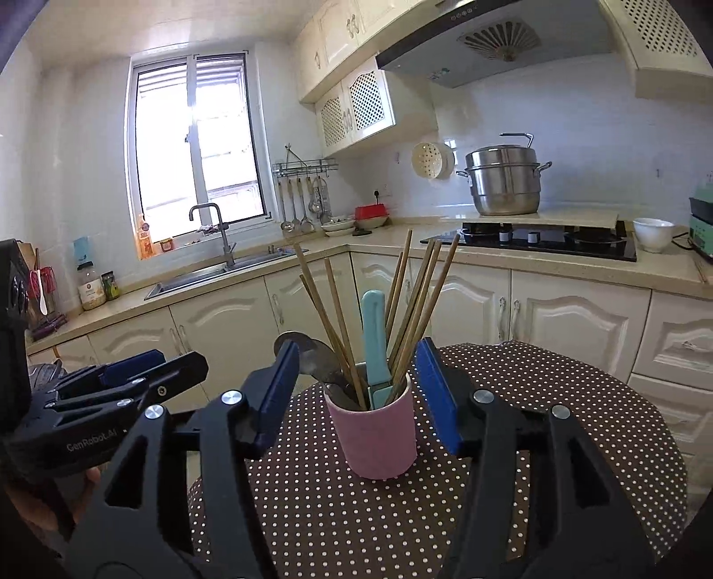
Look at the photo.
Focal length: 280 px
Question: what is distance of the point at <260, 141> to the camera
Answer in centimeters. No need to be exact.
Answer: 151 cm.

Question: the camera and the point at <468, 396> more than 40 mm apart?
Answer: Yep.

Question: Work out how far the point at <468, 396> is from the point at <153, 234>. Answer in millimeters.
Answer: 1723 mm.

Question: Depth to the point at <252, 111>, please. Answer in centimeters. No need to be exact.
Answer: 146 cm.

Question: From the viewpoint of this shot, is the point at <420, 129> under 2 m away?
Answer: Yep.

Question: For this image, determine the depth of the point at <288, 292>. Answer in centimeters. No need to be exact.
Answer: 114 cm.

